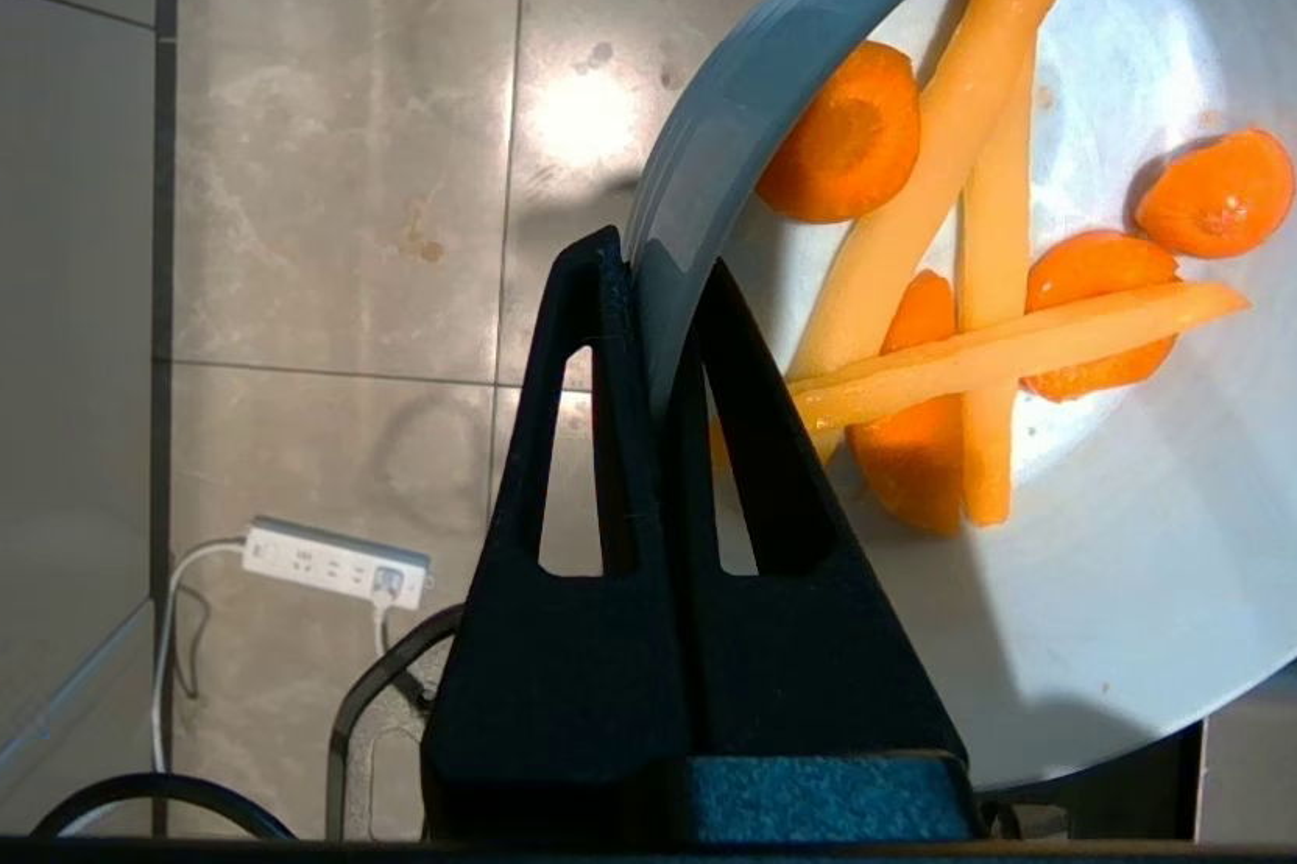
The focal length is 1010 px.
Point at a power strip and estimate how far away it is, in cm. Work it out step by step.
Location: (295, 554)
Edge pixels: (246, 541), (426, 585)
Apparent span = √((426 − 246)² + (585 − 541)²) = 185 px
Real span ≈ 21.3 cm
Depth = focal length × real span ÷ apparent span = 1010 × 21.3 ÷ 185 = 116.3 cm
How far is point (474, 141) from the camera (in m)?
1.112
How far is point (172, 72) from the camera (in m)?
1.105
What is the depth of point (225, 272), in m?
1.140
